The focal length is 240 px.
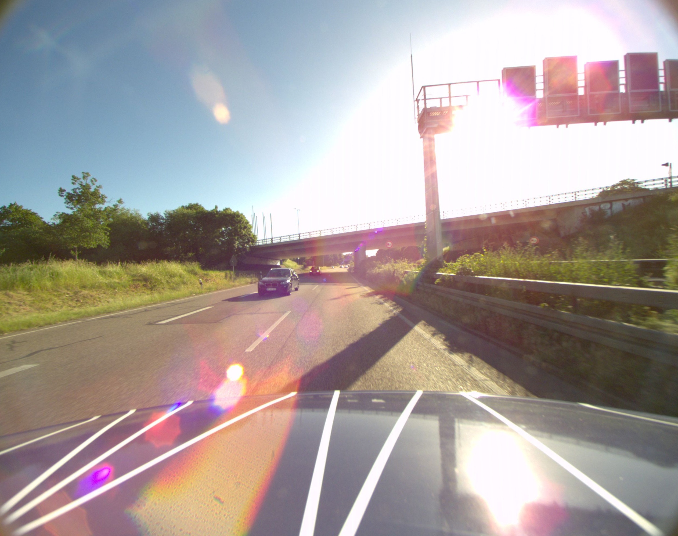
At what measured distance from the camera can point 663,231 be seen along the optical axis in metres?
18.7

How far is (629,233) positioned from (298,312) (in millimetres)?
29236

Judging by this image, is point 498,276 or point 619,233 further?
point 619,233

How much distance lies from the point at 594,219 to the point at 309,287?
30248 millimetres

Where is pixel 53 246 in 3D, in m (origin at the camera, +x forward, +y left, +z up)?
(41.88, 49.48, 3.67)

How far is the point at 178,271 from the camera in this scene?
21.4m

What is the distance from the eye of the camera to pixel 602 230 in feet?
78.4

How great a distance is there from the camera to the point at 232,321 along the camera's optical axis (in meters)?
7.77

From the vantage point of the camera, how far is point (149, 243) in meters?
38.5

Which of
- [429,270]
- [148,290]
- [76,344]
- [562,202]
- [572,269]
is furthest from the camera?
[562,202]

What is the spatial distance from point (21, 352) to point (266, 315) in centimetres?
554

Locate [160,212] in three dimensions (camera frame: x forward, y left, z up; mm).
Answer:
(42476, 31343, 9591)

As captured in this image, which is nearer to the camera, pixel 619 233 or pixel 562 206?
pixel 619 233

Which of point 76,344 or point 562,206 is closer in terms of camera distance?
point 76,344

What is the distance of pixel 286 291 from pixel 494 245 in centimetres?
4178

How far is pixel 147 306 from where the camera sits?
11693 millimetres

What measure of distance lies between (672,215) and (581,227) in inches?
275

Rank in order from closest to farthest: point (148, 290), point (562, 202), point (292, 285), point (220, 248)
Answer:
1. point (292, 285)
2. point (148, 290)
3. point (562, 202)
4. point (220, 248)

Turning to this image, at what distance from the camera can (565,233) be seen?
98.2ft

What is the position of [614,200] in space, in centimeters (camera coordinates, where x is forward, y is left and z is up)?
(2699, -3001, 735)

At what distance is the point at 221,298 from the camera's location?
14098 mm

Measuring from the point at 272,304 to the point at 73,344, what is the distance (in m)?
6.25

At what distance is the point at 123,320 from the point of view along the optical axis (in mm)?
8545
